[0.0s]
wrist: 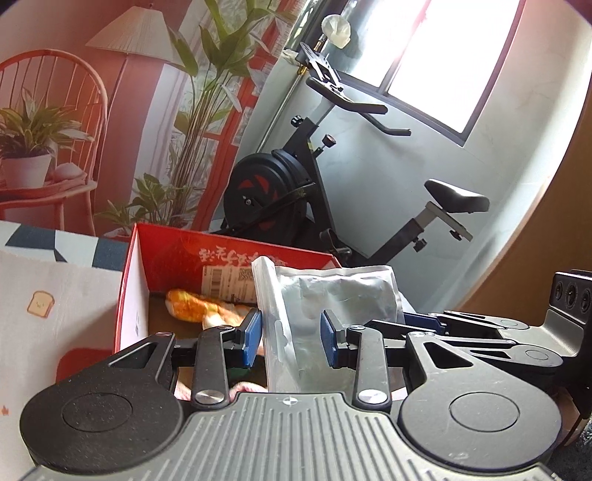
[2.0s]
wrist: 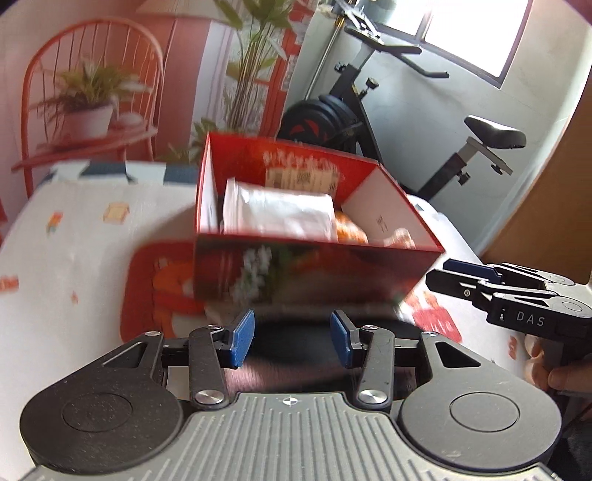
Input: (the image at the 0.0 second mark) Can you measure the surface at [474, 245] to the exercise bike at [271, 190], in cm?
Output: The surface at [474, 245] and the exercise bike at [271, 190] sit about 92.6 cm from each other.
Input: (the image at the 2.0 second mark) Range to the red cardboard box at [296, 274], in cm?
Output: The red cardboard box at [296, 274] sits 29.6 cm from the camera.
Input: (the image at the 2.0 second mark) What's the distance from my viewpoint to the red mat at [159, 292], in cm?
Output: The depth of the red mat at [159, 292] is 32.0 cm.
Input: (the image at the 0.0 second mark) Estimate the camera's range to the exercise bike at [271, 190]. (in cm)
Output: The camera is separated from the exercise bike at [271, 190] by 121.2 cm.
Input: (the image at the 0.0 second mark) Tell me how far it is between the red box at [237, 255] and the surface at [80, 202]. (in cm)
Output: A straight line from the red box at [237, 255] to the surface at [80, 202] would be 57.0 cm long.
